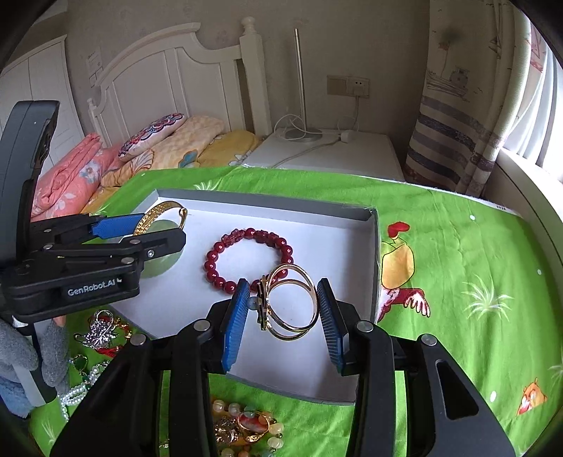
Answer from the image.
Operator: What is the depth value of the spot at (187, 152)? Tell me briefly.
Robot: The depth is 753 mm.
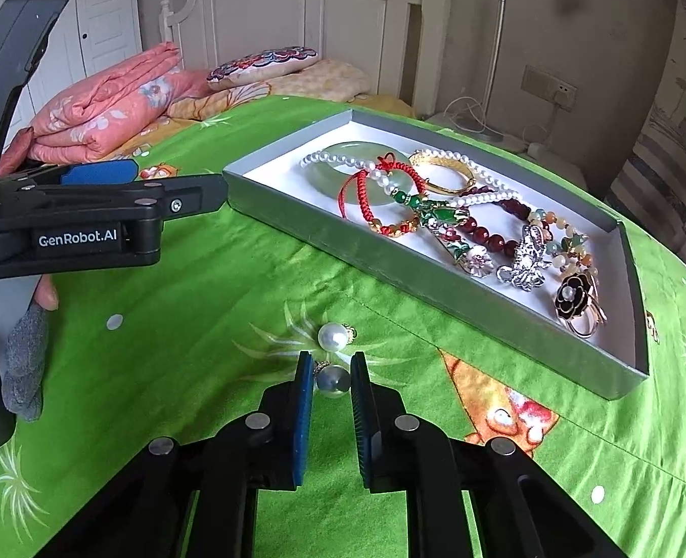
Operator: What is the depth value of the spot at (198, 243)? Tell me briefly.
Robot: The depth is 189 mm.
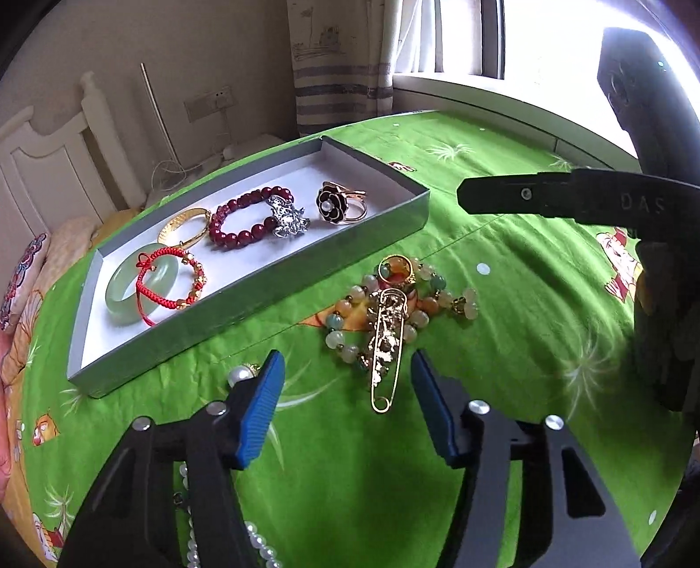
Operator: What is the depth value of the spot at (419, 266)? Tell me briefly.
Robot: The depth is 165 mm.
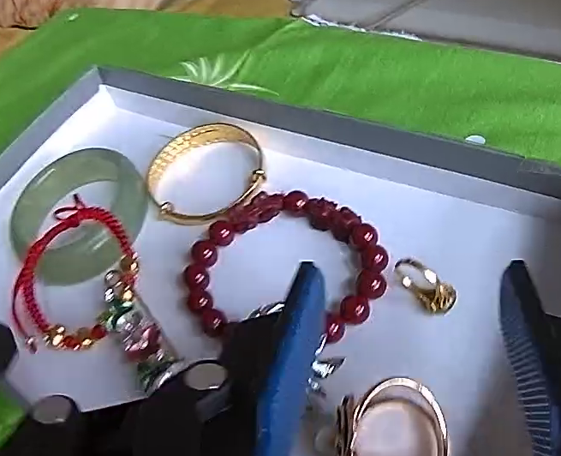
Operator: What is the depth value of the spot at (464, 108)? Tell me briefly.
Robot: The depth is 254 mm.
